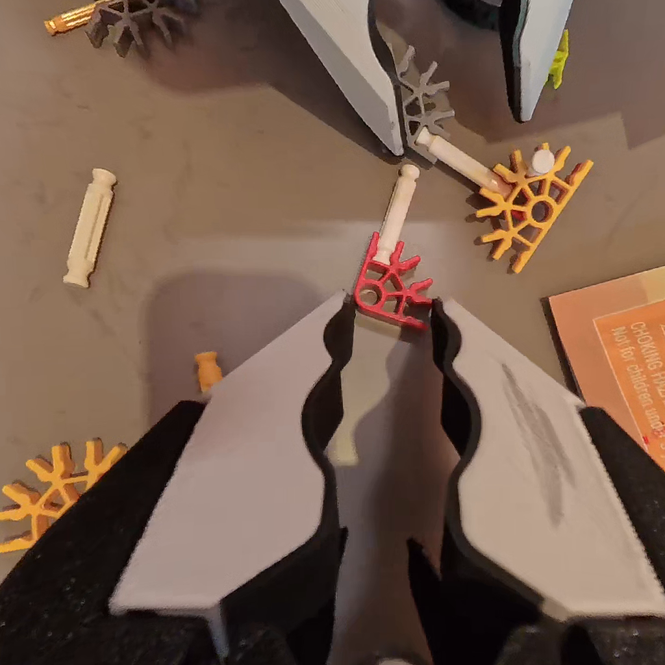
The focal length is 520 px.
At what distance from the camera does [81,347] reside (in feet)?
0.501

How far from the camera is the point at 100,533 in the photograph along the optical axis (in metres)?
0.074

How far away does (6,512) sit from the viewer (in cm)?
13.8

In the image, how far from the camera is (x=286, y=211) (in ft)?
0.534

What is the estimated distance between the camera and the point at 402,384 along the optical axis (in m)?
0.153

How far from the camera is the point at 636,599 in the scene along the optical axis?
5.8 centimetres

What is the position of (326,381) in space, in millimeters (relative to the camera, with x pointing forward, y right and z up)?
(102, 0, -10)

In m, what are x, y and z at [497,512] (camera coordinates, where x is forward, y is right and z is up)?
(0.071, 0.024, -0.026)

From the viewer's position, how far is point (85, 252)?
0.152 metres

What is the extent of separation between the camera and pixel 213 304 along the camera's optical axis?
0.156 m

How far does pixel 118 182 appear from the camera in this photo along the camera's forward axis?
0.162 metres
